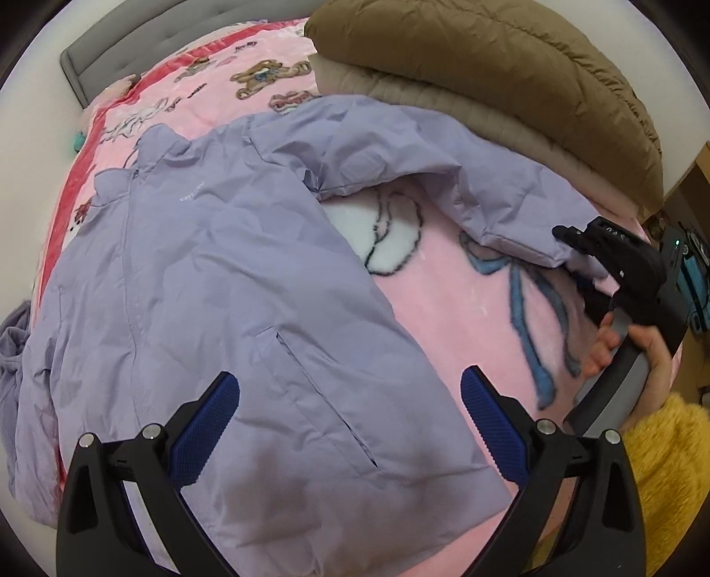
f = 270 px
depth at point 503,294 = 24 cm
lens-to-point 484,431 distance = 9 cm
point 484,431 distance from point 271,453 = 16 cm
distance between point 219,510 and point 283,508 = 6 cm
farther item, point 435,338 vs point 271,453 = point 435,338
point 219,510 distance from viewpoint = 16 cm
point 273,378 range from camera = 20 cm
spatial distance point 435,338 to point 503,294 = 8 cm
